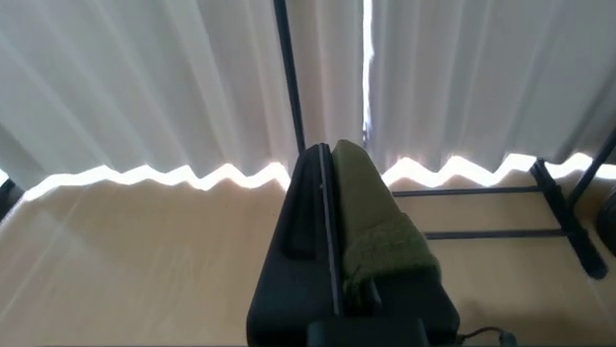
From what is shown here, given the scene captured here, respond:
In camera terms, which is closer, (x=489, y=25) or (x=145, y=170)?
(x=489, y=25)

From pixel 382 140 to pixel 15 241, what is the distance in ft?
4.433

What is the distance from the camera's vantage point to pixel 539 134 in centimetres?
106.1

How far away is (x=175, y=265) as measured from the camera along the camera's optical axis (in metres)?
1.087

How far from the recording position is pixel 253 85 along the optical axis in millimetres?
1014

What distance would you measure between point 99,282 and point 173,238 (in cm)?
25.1

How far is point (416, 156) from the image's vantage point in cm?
118.0

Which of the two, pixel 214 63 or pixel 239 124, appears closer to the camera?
pixel 214 63

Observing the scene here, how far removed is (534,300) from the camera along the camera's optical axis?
87.3 cm

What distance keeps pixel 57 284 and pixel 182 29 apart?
0.885 meters

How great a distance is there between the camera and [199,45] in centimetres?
90.4

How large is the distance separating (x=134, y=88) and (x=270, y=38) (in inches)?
18.49

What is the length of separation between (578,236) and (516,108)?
0.394 metres

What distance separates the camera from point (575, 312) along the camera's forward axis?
2.769 feet

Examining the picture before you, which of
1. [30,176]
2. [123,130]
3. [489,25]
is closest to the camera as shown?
[489,25]

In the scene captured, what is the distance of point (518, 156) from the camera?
114.4 centimetres

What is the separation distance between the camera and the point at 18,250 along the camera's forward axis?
3.926 feet

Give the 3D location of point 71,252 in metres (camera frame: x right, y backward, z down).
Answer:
(-0.809, -1.166, 0.271)

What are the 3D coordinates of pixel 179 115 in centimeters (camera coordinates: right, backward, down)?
(-41.3, -110.1, -18.9)

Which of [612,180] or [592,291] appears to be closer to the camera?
[592,291]

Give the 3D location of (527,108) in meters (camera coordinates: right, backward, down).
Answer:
(0.641, -0.994, -0.189)

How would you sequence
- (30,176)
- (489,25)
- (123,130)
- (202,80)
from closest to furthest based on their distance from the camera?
(489,25) → (202,80) → (123,130) → (30,176)

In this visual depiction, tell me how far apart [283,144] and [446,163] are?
0.566 metres
